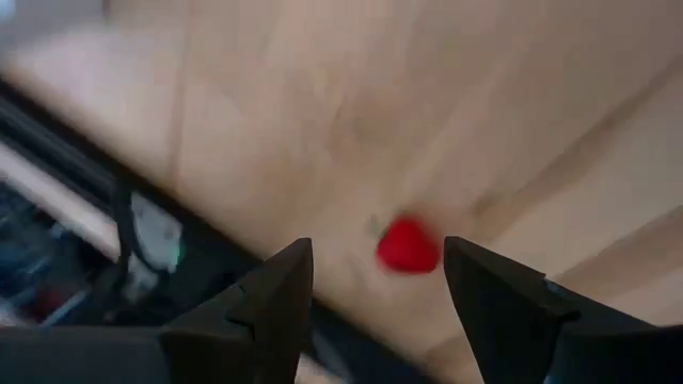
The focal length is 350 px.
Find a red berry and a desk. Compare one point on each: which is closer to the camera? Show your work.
Red berry: pixel (408, 245), depth: about 18.8 cm
Desk: pixel (427, 96), depth: about 15.9 cm
Depths: 15.9 < 18.8
Answer: desk
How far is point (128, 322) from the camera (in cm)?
23.0
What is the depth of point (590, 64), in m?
0.128
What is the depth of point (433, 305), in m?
0.231
